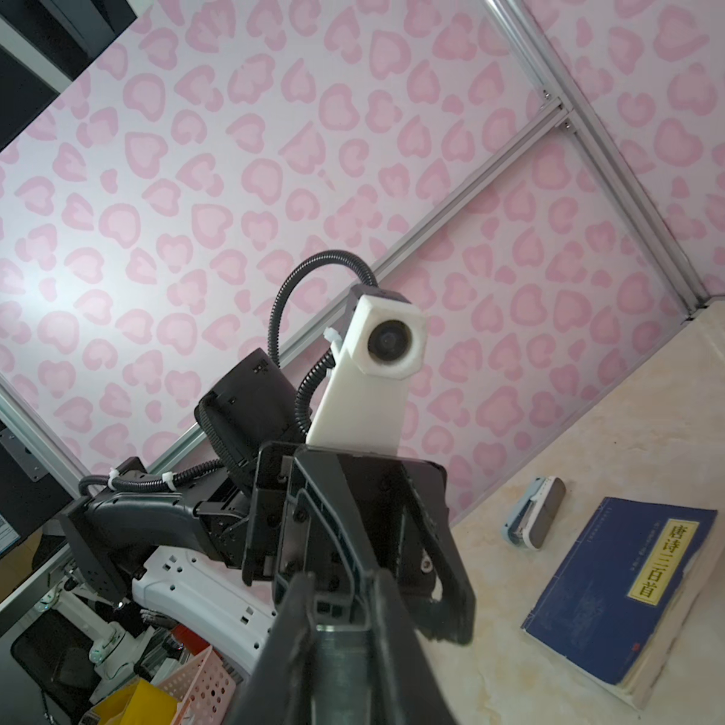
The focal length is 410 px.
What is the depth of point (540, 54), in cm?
65.5
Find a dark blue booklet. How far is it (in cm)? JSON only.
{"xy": [606, 602], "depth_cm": 39.8}
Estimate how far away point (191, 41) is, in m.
0.665
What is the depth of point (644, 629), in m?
0.353
